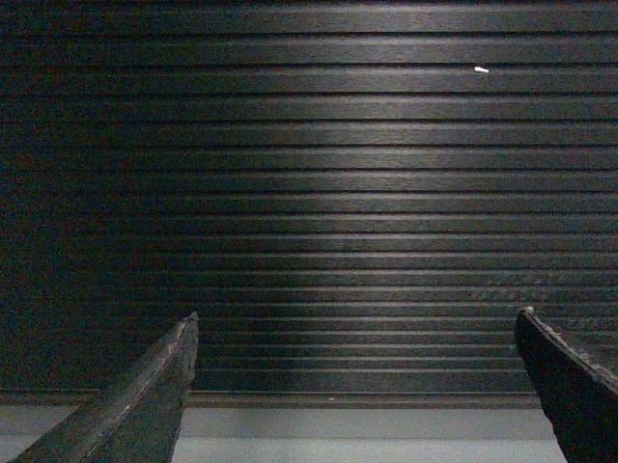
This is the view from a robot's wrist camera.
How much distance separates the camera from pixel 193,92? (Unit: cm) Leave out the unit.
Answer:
32
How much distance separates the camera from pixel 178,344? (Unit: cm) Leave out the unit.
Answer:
9
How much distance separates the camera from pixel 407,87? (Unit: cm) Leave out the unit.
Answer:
32
